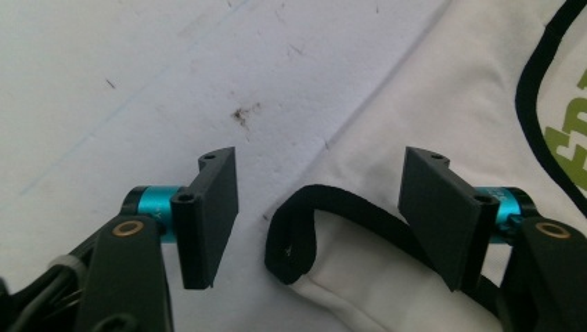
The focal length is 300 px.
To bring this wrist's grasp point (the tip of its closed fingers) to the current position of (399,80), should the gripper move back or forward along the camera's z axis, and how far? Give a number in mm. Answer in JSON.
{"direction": "forward", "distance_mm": 22}

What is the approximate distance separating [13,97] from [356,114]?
0.146 meters

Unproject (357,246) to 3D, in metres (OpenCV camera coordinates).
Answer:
(0.025, 0.031, 0.116)

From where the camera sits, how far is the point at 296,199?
0.377 ft

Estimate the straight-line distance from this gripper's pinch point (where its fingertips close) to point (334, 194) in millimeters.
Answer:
7

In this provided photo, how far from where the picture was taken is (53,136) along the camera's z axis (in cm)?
12.2

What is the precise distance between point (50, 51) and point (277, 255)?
13.4cm

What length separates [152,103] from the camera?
128 mm

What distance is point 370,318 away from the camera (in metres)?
0.110

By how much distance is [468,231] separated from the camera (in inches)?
2.73

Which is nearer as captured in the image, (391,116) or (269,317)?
(269,317)

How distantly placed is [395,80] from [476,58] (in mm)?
42

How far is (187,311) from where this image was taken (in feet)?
0.353

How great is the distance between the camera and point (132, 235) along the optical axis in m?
0.063

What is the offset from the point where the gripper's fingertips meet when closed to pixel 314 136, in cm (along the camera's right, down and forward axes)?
(-0.1, -2.0, 1.4)

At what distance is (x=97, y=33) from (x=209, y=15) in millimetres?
51

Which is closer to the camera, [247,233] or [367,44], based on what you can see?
[247,233]

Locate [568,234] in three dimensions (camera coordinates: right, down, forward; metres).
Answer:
(0.059, 0.015, 0.064)

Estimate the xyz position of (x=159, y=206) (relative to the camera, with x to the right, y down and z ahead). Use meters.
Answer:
(-0.034, 0.010, 0.075)

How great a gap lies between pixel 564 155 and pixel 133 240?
16.2cm

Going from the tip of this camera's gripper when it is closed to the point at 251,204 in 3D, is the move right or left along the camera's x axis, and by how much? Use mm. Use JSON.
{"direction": "left", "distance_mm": 26}

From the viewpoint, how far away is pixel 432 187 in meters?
0.083

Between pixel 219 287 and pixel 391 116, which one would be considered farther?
pixel 391 116

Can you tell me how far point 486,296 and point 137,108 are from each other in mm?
147

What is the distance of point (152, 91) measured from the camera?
12.9 centimetres
